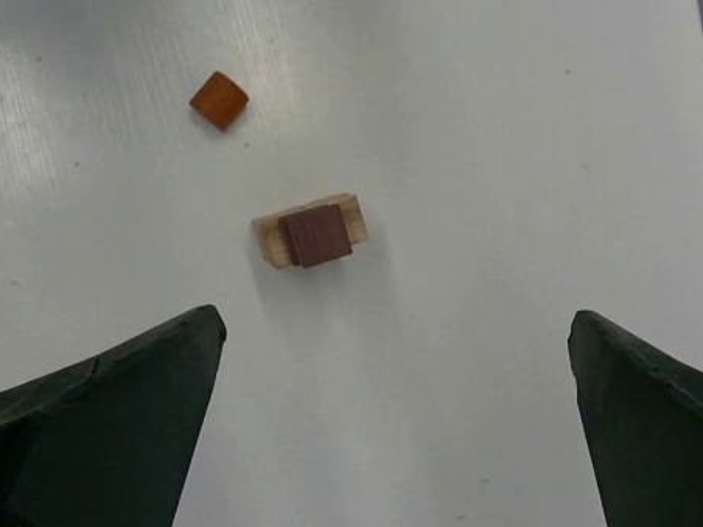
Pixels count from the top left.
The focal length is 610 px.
the dark brown block at (318, 232) left or right of hand:
Left.
forward reach from the fingertips to the dark brown block at (318, 232):
5.7 inches.
